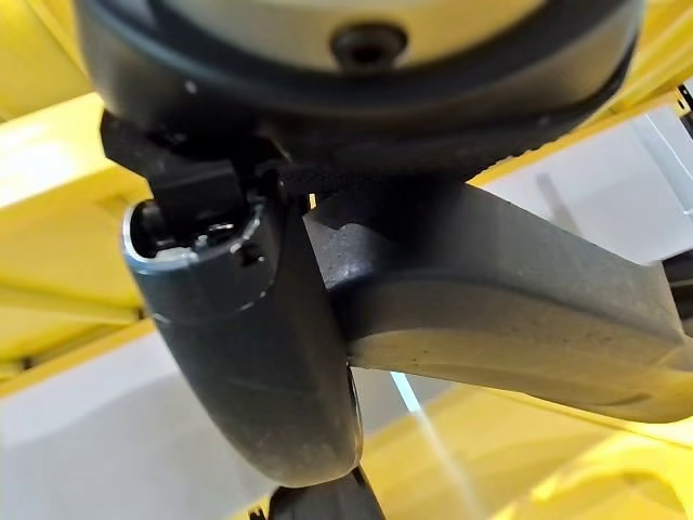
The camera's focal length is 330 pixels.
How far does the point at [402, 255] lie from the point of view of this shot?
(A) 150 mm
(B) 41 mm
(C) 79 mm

C

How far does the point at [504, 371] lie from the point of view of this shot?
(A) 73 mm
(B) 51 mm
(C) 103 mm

C

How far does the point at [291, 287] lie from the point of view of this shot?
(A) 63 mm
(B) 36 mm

A

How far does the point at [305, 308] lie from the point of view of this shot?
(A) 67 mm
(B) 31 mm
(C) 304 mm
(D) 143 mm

A

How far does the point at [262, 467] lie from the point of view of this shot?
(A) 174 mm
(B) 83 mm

B

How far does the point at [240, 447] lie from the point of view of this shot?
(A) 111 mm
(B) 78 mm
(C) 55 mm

B

